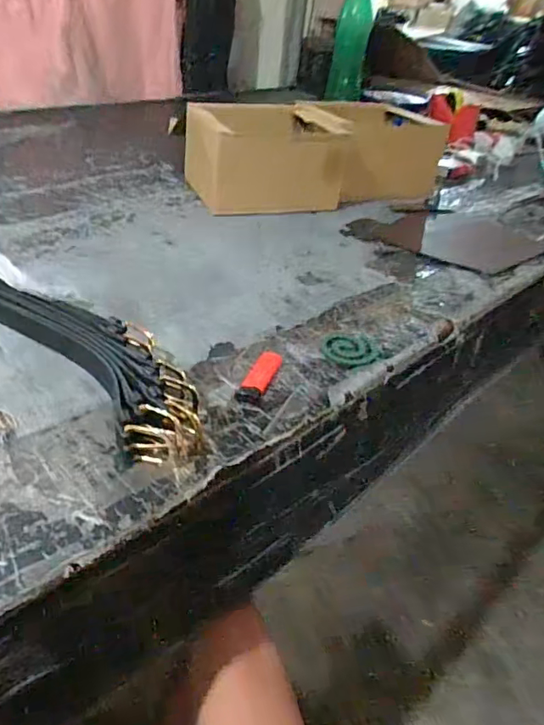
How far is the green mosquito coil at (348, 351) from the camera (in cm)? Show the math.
Edges: (322, 351), (382, 353)
True size ≈ 7.1 cm
Size in pixels = √((382 - 322)² + (353 - 351)²) = 60 px
Focal length ≈ 510 px
Distance from the camera = focal length · true size / size in pixels = 510 · 7.1 / 60 = 60.4 cm
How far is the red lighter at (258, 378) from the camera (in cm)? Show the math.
Edges: (275, 352), (244, 403)
True size ≈ 6.2 cm
Size in pixels = √((275 - 244)² + (403 - 352)²) = 60 px
Distance from the camera = focal length · true size / size in pixels = 510 · 6.2 / 60 = 52.7 cm
